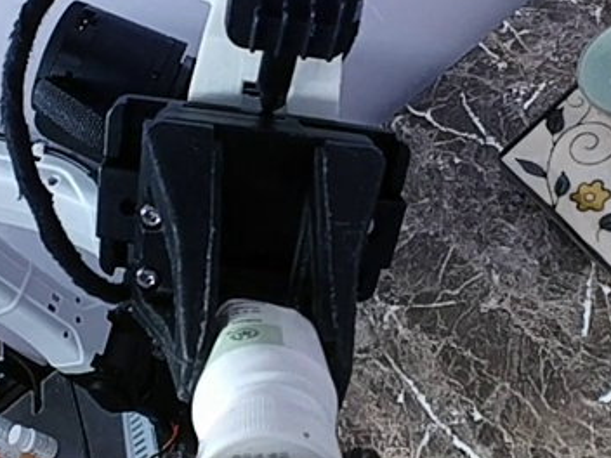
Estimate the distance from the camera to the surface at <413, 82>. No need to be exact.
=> Roughly 0.74 m
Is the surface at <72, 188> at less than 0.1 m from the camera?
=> No
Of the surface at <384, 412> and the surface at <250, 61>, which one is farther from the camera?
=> The surface at <384, 412>
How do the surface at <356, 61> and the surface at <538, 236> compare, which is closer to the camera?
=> The surface at <538, 236>
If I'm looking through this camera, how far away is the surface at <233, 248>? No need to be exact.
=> Roughly 0.19 m
